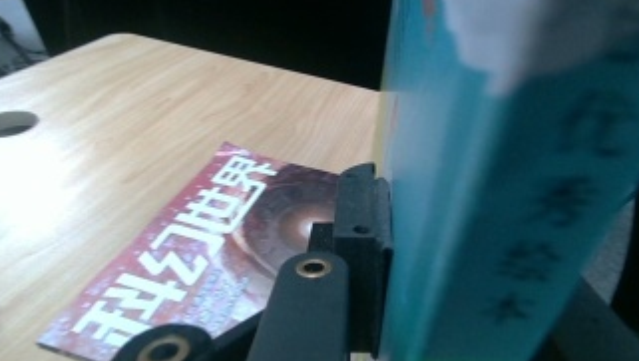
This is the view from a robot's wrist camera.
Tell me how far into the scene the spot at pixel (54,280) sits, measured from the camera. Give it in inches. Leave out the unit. 11.8
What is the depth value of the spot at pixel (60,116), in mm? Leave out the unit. 458
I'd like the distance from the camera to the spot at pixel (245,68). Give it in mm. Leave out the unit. 579
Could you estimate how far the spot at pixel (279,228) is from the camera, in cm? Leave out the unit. 28.7
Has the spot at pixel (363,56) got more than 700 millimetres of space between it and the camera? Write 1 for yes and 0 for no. 1
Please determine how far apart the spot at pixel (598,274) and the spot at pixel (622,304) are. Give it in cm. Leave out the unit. 83.1
